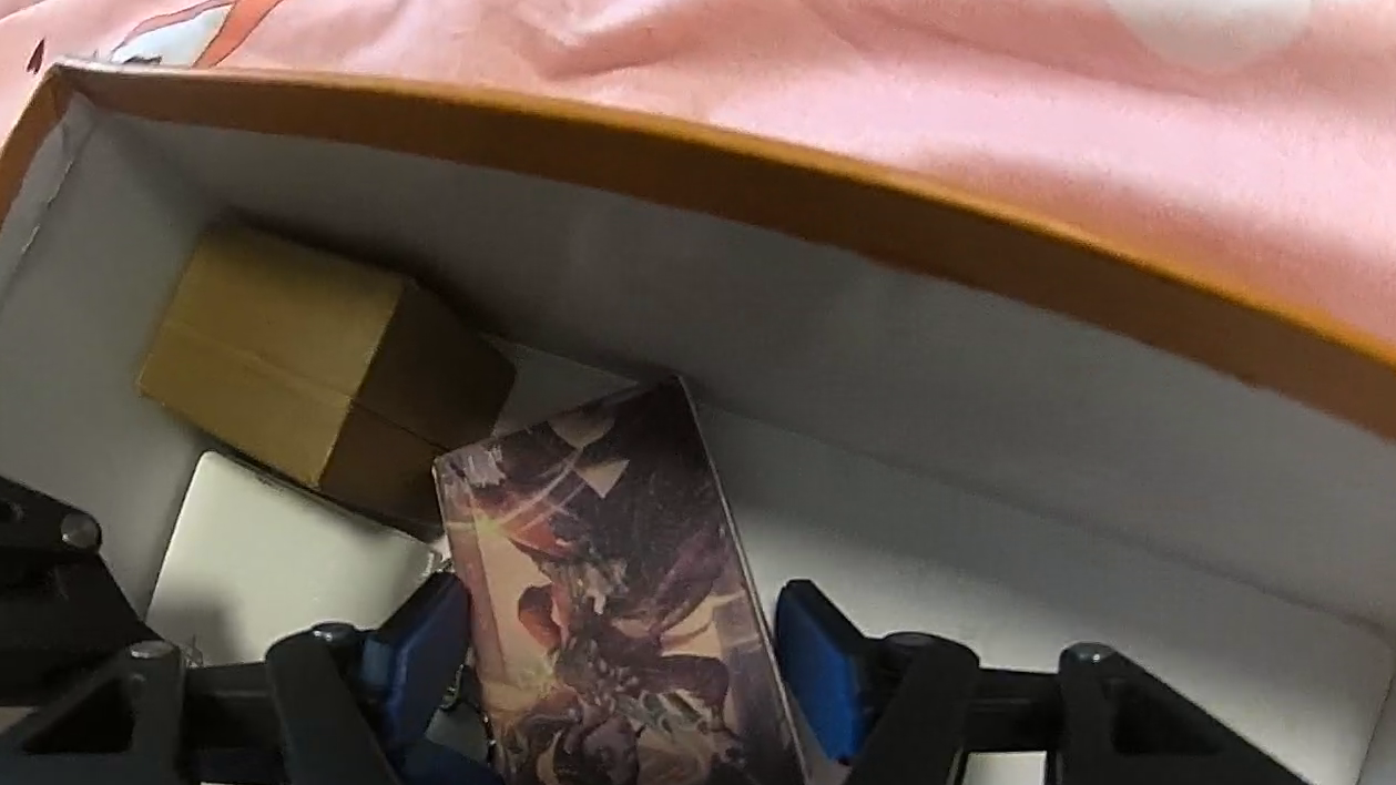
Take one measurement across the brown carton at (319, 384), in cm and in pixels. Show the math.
Real size ~ 4.2 cm
Edge pixels: (277, 470), (378, 269)
Size in pixels = sqrt((378 - 277)**2 + (470 - 269)**2) = 225 px
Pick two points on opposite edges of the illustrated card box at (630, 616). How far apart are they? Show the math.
Real size ~ 5.5 cm
Edge pixels: (475, 660), (750, 583)
Size in pixels = sqrt((750 - 475)**2 + (660 - 583)**2) = 286 px
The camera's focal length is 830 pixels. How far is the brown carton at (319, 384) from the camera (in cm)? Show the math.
Distance = focal length * real size / size in pixels = 830 * 4.2 / 225 = 15.5 cm
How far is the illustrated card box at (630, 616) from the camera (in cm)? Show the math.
Distance = focal length * real size / size in pixels = 830 * 5.5 / 286 = 16.0 cm
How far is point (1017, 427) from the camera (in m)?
0.12
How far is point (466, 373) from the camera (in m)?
0.17
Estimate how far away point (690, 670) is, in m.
0.15
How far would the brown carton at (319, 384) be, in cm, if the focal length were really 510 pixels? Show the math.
Distance = focal length * real size / size in pixels = 510 * 4.2 / 225 = 9.5 cm
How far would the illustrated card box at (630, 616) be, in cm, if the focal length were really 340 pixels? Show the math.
Distance = focal length * real size / size in pixels = 340 * 5.5 / 286 = 6.5 cm
